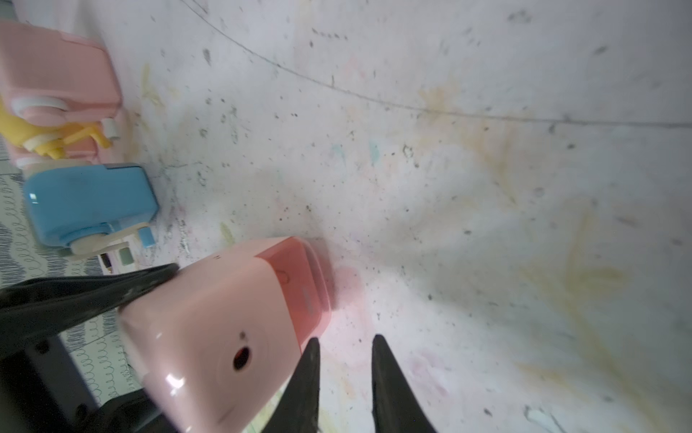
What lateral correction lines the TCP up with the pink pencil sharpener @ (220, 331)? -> Left 4.7 cm.
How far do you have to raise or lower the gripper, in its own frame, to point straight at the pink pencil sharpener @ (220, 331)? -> Up 1.0 cm.
